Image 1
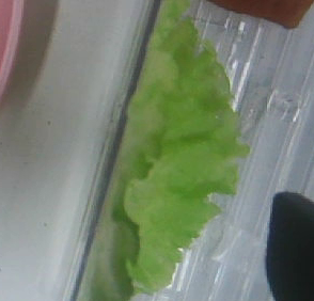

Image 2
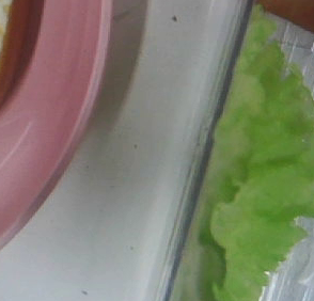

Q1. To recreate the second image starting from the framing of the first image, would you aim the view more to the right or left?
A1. Left

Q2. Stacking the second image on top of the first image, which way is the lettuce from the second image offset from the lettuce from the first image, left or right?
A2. Right

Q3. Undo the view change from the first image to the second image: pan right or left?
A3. Right

